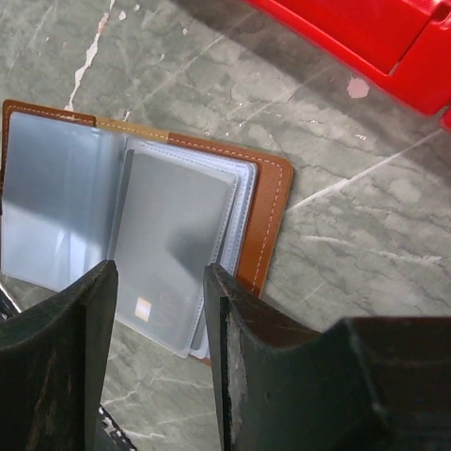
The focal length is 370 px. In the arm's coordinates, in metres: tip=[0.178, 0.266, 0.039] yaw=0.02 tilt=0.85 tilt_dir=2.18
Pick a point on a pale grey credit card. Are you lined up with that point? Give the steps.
Pale grey credit card: pixel (172, 240)
Where the gripper would land if it went straight down: (190, 253)
Error right in the image ~ -0.009 m
Error up in the image ~ 0.005 m
Image right, in the arm's axes = (cos(yaw), sin(yaw)) = (cos(0.02), sin(0.02)) = (1.000, 0.020)
Image up, in the arm's axes = (-sin(yaw), cos(yaw)) = (-0.020, 1.000)
Move = error right * image right + error up * image up = -0.009 * (1.000, 0.020) + 0.005 * (-0.020, 1.000) = (-0.009, 0.005) m
Target = tip + move = (0.178, 0.266) + (-0.009, 0.005) = (0.169, 0.271) m
Distance to move = sqrt((-0.009)**2 + 0.005**2) = 0.010 m
Lined up (within 0.02 m)? 0.010 < 0.02, so yes
